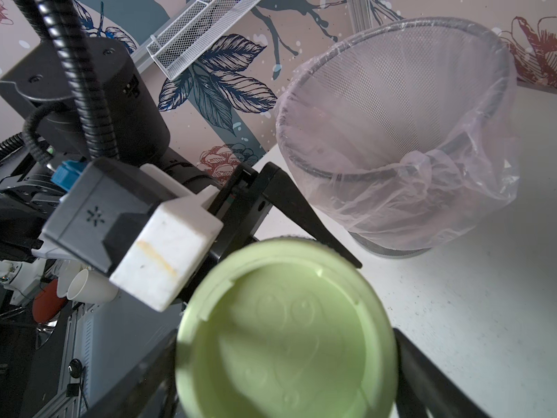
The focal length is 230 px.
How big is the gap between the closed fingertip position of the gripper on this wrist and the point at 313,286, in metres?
0.025

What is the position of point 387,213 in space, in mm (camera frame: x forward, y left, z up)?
(254, -120, -5)

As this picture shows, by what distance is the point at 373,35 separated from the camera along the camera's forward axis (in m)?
0.317

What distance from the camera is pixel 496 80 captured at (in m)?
0.200

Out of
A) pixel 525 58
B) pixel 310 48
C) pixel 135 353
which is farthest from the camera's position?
pixel 310 48

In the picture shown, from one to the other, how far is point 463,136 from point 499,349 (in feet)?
0.984

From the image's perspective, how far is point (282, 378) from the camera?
0.092 m

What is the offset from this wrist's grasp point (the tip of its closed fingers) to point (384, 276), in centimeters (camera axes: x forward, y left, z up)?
(32.2, -18.8, -6.2)

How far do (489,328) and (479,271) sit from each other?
0.075 m

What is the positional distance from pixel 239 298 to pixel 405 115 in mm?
408

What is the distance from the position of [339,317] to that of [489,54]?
0.282 metres

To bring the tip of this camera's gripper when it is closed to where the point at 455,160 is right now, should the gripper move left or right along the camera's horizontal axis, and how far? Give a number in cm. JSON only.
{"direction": "right", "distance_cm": 14.6}

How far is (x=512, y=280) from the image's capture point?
334 millimetres

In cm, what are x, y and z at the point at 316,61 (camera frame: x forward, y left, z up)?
(33.8, -5.6, 20.1)

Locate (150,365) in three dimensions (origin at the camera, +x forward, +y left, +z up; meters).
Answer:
(0.076, 0.041, -0.046)

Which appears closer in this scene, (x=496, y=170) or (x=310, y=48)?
(x=496, y=170)

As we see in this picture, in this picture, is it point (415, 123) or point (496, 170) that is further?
point (415, 123)

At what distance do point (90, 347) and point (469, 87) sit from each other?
3.301 feet

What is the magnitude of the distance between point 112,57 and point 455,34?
334 millimetres

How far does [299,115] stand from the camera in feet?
1.084

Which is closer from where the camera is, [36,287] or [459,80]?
[459,80]

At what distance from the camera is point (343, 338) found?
89 mm

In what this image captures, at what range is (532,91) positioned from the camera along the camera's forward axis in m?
0.446

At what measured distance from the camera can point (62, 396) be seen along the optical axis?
0.621 m

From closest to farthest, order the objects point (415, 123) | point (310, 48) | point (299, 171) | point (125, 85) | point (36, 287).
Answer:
point (125, 85)
point (299, 171)
point (415, 123)
point (310, 48)
point (36, 287)

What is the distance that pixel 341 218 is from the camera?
266 mm

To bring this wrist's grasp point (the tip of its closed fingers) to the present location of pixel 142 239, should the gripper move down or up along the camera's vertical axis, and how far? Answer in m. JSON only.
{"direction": "up", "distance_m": 0.040}
